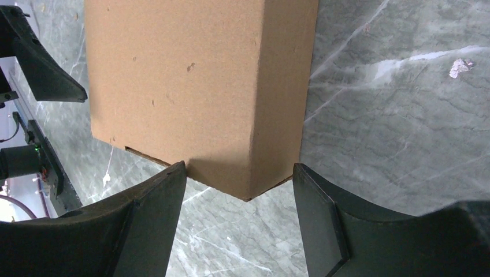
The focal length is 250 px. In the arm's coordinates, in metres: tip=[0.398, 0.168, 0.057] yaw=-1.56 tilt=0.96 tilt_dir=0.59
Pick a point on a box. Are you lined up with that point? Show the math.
Box: pixel (199, 63)
Where the gripper would land if it went straight down: (239, 168)
Offset right in the picture ≈ -0.012 m
Offset up in the picture ≈ 0.060 m
Picture right, in the arm's axes = (cos(yaw), sin(yaw)) = (cos(-1.56), sin(-1.56)) = (0.011, -1.000)
Picture up, in the arm's axes = (-sin(yaw), cos(yaw)) = (1.000, 0.011)
Move = offset right * picture right + offset up * picture up = -0.012 * (0.011, -1.000) + 0.060 * (1.000, 0.011) = (0.060, 0.013) m
New position = tip + move = (0.398, 0.168) + (0.060, 0.013) = (0.458, 0.181) m
Length of the move = sqrt(0.060^2 + 0.013^2) = 0.061 m
Lined up (within 0.02 m)? 0.061 >= 0.02, so no
